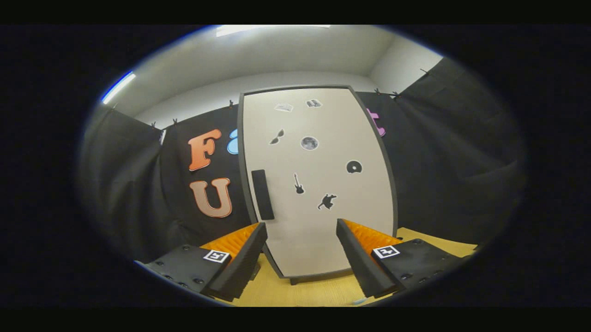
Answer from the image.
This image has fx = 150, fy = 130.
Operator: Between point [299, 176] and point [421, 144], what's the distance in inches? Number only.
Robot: 39.5
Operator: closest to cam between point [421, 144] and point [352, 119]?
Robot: point [352, 119]
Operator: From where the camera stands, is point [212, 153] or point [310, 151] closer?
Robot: point [310, 151]
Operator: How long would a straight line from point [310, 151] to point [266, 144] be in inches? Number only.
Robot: 4.5
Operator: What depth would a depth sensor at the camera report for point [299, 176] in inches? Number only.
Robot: 14.3
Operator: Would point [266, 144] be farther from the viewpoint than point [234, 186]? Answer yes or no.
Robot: No.
